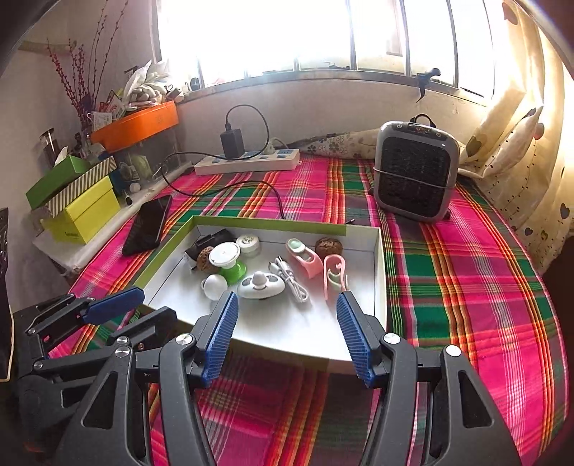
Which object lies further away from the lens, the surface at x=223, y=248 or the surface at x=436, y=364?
The surface at x=223, y=248.

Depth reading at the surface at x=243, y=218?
Roughly 0.265 meters.

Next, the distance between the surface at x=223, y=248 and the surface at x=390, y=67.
Roughly 0.560 meters.

